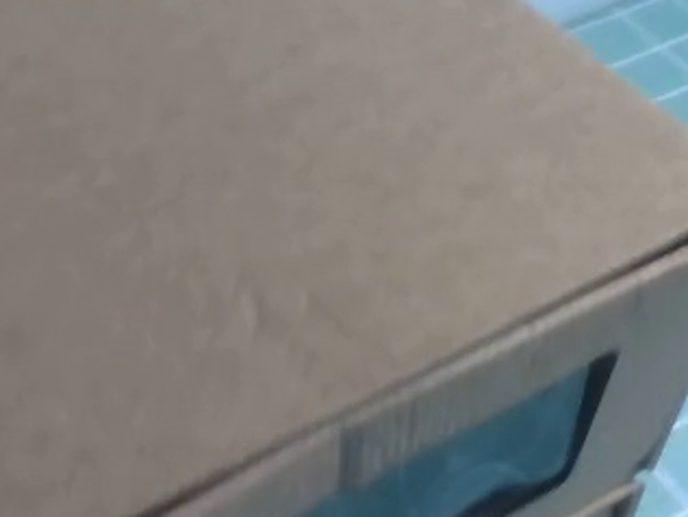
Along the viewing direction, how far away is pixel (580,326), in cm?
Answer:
About 34.1 cm.
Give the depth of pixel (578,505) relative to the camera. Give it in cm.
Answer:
About 42.5 cm.
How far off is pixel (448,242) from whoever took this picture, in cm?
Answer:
About 34.8 cm.
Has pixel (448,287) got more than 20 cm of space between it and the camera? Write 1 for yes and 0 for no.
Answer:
1
